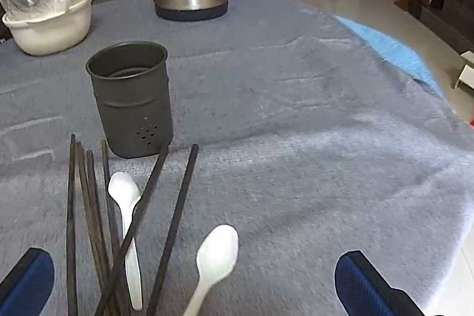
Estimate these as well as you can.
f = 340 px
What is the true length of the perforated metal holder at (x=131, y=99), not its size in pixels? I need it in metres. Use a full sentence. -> The estimated length of the perforated metal holder at (x=131, y=99) is 0.124 metres.
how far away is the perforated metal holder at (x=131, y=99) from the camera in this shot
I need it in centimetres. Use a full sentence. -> From the lens, the perforated metal holder at (x=131, y=99) is about 30.8 centimetres away.
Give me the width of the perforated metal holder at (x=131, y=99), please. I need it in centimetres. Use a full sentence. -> The breadth of the perforated metal holder at (x=131, y=99) is about 7.5 centimetres.
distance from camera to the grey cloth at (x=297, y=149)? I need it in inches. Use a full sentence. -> The distance from the camera to the grey cloth at (x=297, y=149) is 14.0 inches.
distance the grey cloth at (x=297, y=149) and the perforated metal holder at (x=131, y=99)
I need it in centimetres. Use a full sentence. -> Going straight from the grey cloth at (x=297, y=149) to the perforated metal holder at (x=131, y=99) covers 18.3 centimetres.
